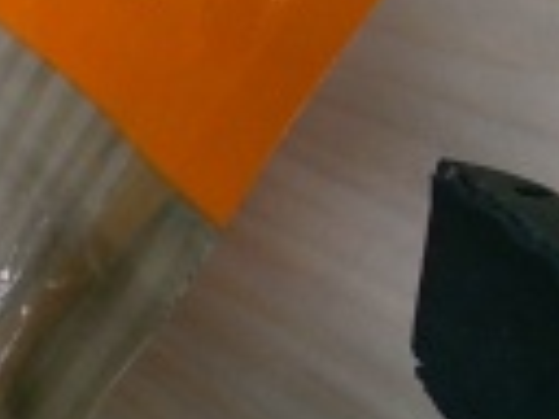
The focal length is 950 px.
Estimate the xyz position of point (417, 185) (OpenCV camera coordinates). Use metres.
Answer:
(0.021, -0.004, 0.160)

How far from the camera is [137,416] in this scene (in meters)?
0.148

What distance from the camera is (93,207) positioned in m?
0.118

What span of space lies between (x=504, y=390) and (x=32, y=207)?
0.200ft

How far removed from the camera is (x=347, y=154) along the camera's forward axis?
0.529 ft

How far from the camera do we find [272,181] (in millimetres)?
160

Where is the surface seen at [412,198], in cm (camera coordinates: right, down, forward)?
(2.0, -0.2, 15.9)

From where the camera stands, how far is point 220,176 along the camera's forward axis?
11.4cm

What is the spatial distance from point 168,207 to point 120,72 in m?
0.019

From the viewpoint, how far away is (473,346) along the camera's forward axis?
0.094m

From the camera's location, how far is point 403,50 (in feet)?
0.546

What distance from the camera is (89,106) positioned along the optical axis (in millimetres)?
120

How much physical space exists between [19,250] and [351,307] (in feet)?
0.185

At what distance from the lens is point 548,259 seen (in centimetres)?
8.3

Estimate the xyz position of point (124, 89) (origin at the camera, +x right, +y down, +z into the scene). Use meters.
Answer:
(-0.020, -0.015, 0.119)

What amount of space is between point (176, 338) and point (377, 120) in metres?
0.049
